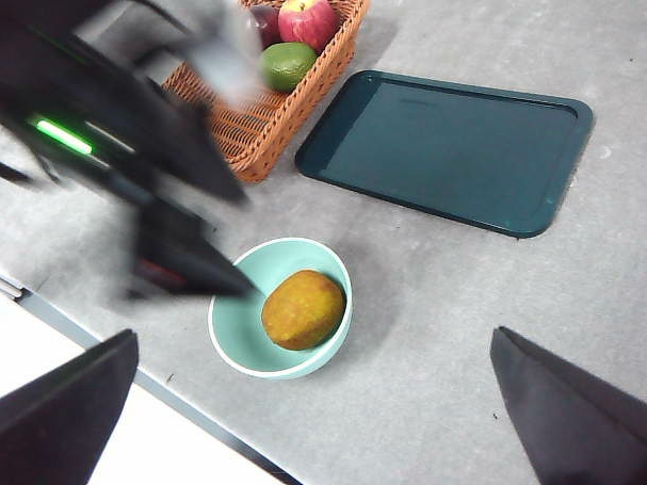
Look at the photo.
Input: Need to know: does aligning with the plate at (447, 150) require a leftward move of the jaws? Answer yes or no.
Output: no
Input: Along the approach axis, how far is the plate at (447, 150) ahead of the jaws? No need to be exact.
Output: 37 centimeters
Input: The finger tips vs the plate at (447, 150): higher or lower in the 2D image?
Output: lower
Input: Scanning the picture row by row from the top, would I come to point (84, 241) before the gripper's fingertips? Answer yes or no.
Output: yes
